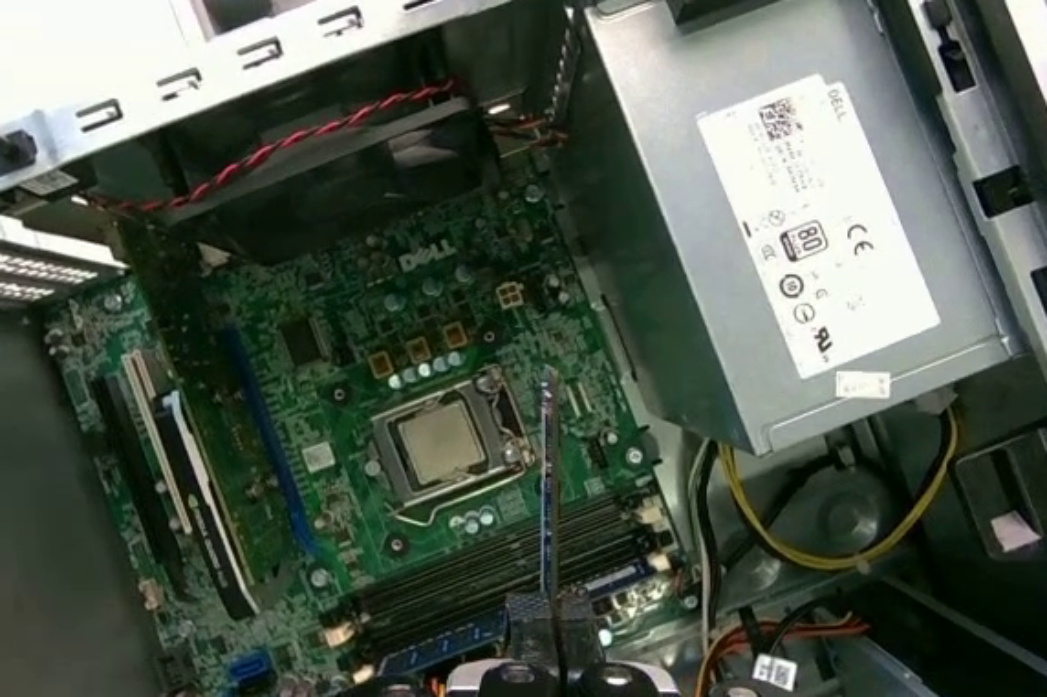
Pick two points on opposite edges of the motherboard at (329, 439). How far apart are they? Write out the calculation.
Real size ~ 24.5 cm
Edges: (107, 494), (617, 370)
Size in pixels = sqrt((617 - 107)**2 + (494 - 370)**2) = 525 px
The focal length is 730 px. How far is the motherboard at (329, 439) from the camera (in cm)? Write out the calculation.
Distance = focal length * real size / size in pixels = 730 * 24.5 / 525 = 34.1 cm
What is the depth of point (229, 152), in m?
0.20
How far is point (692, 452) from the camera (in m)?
0.35
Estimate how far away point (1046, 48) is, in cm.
18.4
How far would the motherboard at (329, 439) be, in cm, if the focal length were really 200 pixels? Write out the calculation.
Distance = focal length * real size / size in pixels = 200 * 24.5 / 525 = 9.3 cm
